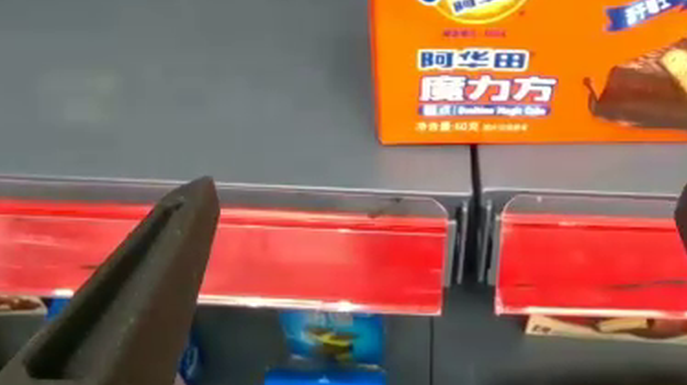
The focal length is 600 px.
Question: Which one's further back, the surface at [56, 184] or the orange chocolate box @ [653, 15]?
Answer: the surface at [56, 184]

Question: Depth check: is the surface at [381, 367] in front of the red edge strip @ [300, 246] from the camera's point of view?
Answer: no

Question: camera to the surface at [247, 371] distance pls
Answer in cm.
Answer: 62.5 cm

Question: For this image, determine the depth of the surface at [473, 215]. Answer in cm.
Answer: 23.2 cm

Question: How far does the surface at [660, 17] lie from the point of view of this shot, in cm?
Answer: 19.3 cm

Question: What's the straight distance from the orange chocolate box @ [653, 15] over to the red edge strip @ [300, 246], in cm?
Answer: 14.9 cm

